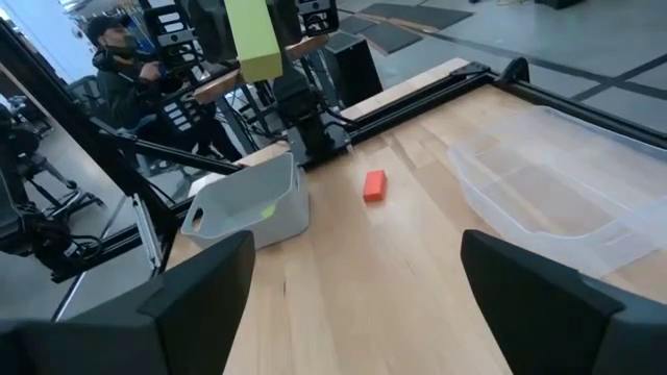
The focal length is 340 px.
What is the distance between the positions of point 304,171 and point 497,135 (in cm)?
35.9

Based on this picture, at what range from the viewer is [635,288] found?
0.296m

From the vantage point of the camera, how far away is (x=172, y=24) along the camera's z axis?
32.4 cm

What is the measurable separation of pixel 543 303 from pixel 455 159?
0.488m

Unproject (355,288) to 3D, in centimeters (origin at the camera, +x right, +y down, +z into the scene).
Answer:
(2.9, 12.8, 41.6)

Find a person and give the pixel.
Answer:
[119,57]

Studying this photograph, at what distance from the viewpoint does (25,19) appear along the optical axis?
11.414 feet

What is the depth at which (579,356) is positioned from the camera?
6.4 cm

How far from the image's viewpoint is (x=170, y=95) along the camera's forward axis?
73.77 inches

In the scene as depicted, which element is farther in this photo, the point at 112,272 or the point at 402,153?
the point at 112,272

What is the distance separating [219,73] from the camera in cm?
188.2

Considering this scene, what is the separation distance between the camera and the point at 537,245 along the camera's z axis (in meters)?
0.313

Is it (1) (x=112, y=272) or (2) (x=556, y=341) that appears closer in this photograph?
(2) (x=556, y=341)

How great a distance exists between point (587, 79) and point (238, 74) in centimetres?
209.0

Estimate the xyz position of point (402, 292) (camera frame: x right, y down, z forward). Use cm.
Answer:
(8.1, 12.3, 38.5)

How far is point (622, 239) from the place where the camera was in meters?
0.300

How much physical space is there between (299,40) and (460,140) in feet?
1.132

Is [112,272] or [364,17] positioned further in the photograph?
[364,17]
